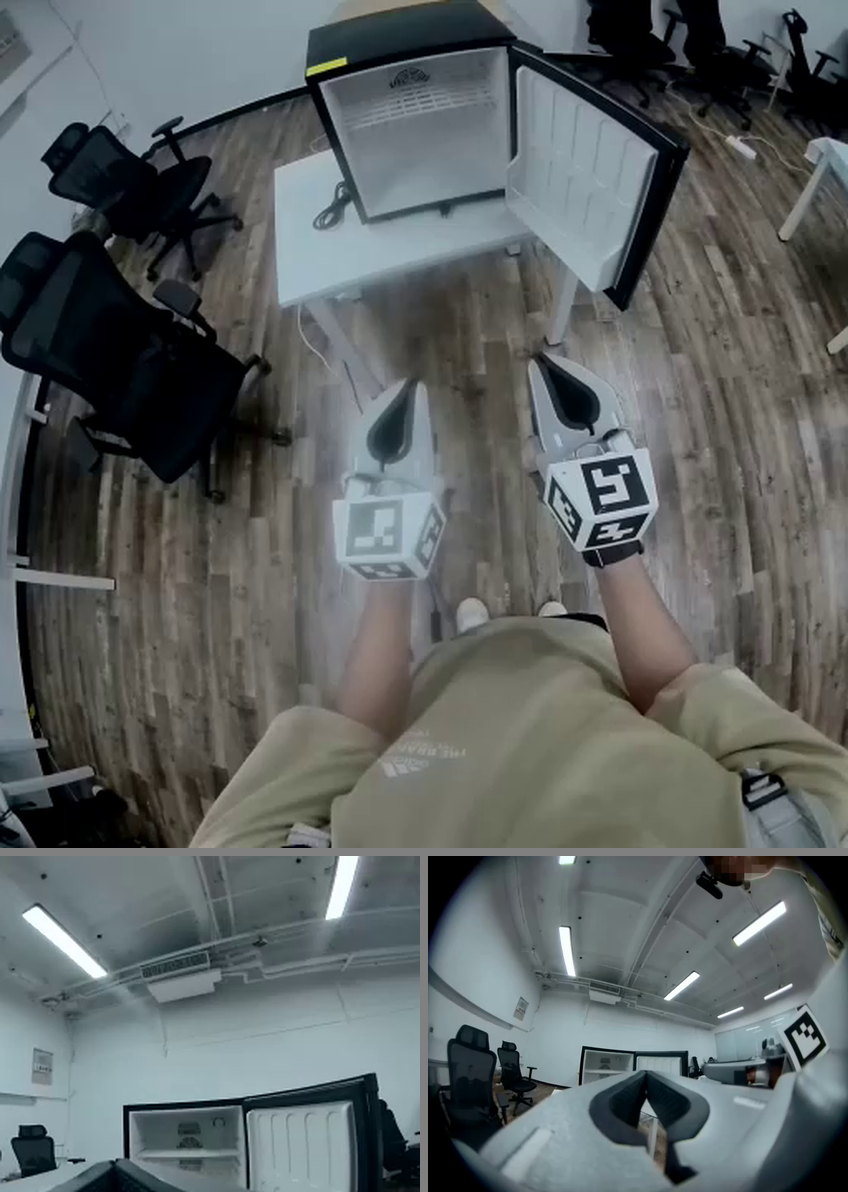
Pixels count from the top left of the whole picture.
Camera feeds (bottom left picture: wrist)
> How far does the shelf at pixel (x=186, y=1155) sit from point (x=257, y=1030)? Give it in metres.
2.89 m
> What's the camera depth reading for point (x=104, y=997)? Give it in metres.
3.96 m
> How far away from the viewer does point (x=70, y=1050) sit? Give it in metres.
3.81 m
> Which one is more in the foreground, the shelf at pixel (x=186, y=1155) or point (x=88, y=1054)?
the shelf at pixel (x=186, y=1155)
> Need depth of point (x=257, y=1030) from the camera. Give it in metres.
3.61 m
